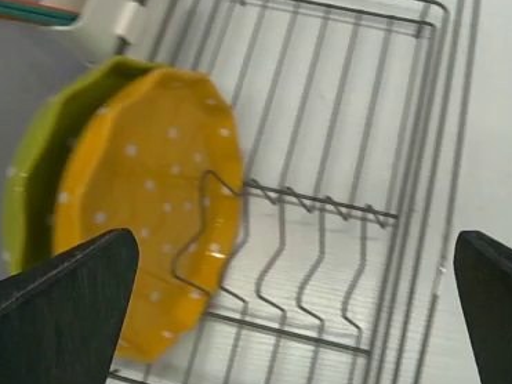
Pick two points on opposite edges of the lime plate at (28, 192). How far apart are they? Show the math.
True size ≈ 12.9 cm
Edges: (4, 254), (113, 59)
Size in pixels = √((113 - 4)² + (254 - 59)²) = 223 px
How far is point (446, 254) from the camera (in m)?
0.450
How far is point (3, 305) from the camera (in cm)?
9.1
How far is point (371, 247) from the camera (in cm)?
45.4
